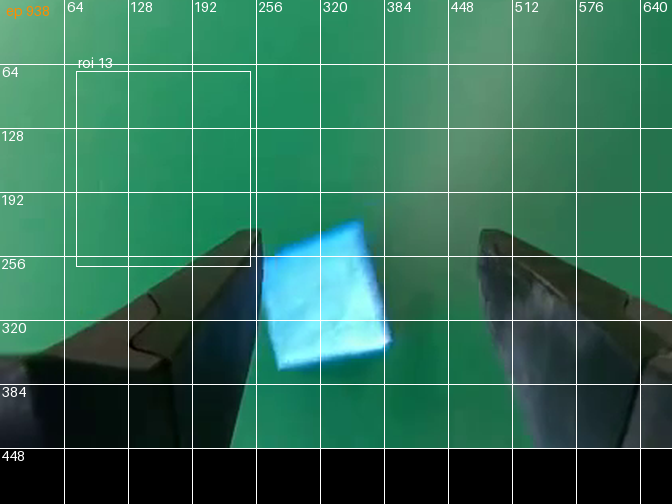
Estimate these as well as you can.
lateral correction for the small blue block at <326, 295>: left
